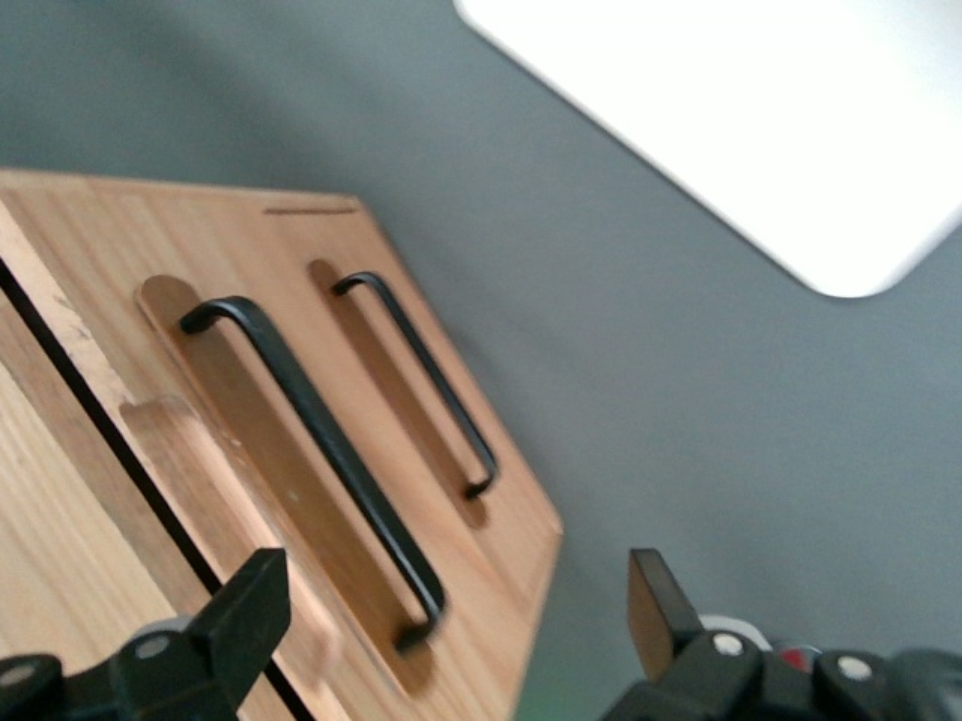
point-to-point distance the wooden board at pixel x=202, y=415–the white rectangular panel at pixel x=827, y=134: 17 inches.
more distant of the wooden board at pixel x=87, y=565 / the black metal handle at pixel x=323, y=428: The black metal handle.
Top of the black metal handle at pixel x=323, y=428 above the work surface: 11 inches.
